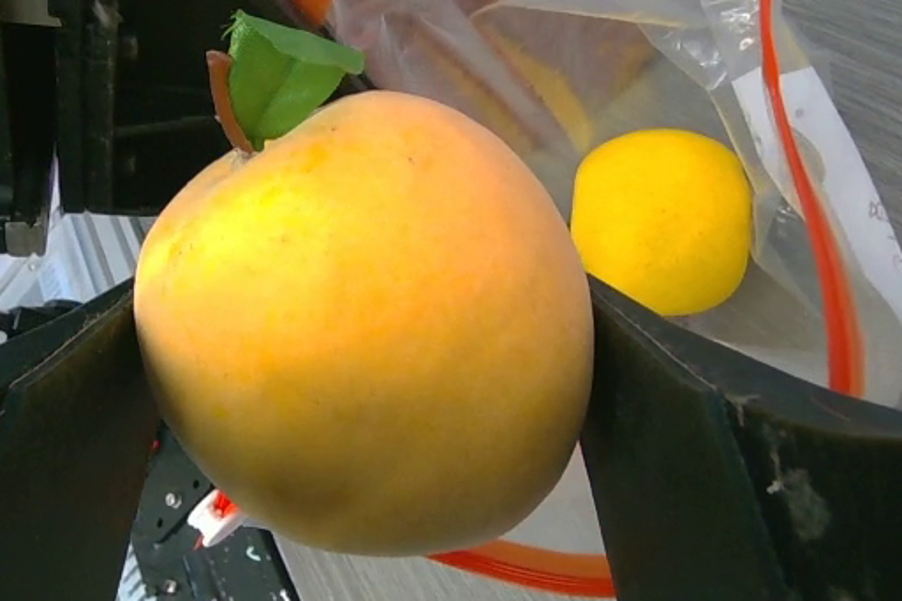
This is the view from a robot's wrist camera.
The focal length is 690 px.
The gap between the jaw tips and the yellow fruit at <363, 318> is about 0.050 m.
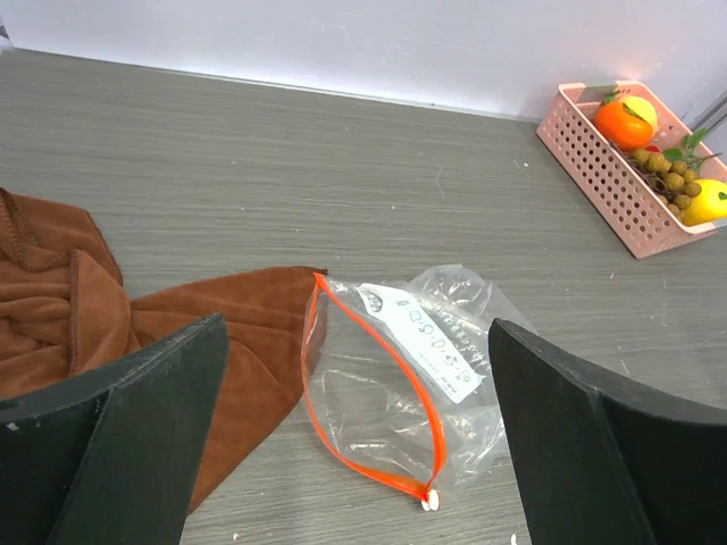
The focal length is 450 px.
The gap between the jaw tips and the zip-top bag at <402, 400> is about 0.305 m.
